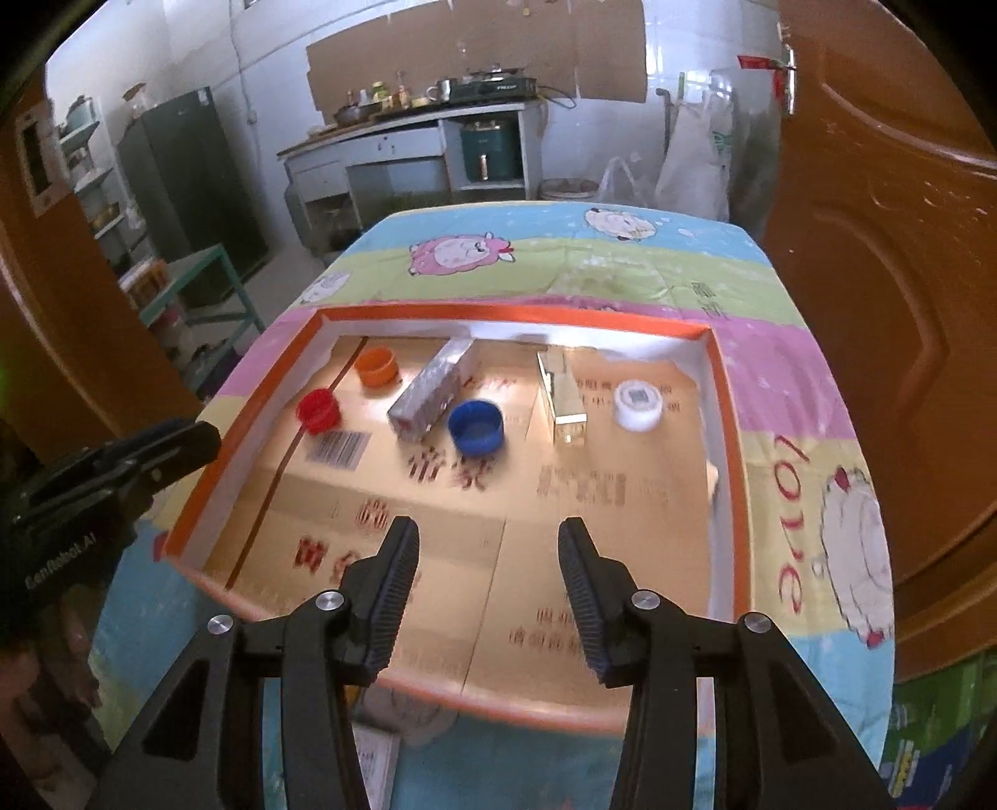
If a gripper meant to grasp the leftmost of the blue cap @ [475, 427] or the red cap @ [319, 409] in the image slipped onto the other one, which did it end up grasping?
[A] the red cap
[B] the blue cap
-> [B] the blue cap
To avoid crossing, the arm entering from the image's left edge should take which object, the red cap @ [319, 409] or the blue cap @ [475, 427]?
[A] the blue cap
[B] the red cap
-> [B] the red cap
